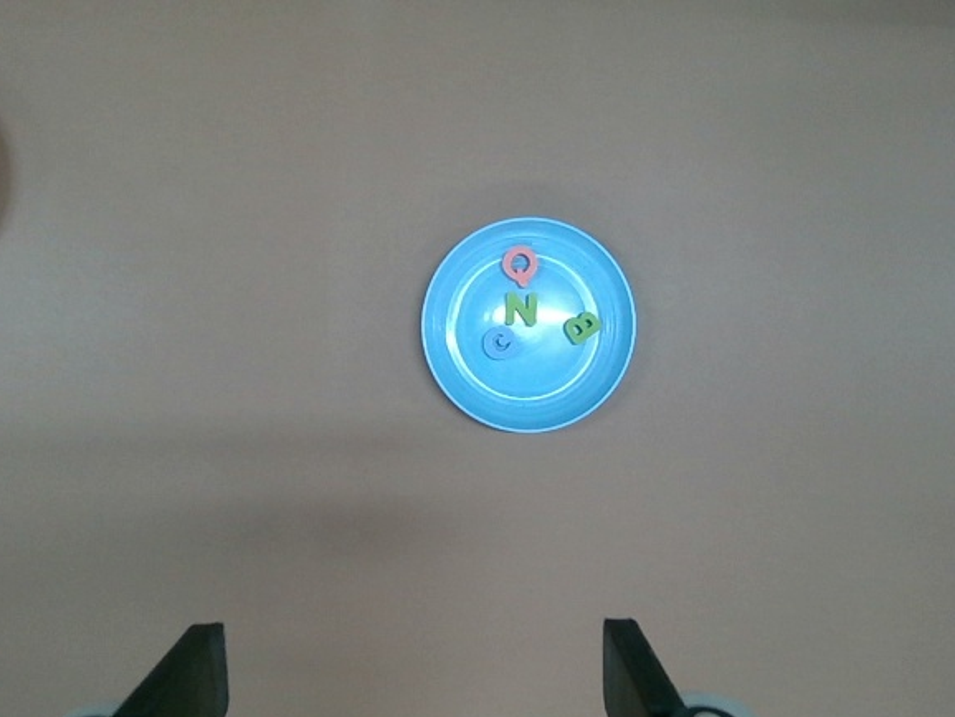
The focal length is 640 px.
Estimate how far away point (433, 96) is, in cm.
59.9
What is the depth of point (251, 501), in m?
0.626
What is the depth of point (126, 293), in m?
0.613
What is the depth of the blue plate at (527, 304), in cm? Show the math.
Real size ≈ 19.7 cm
Opposite edges: (528, 218), (528, 432)
Size in the image = 432 - 218 = 214 px
Depth = focal length · real size / size in the image = 640 · 19.7 / 214 = 58.9 cm
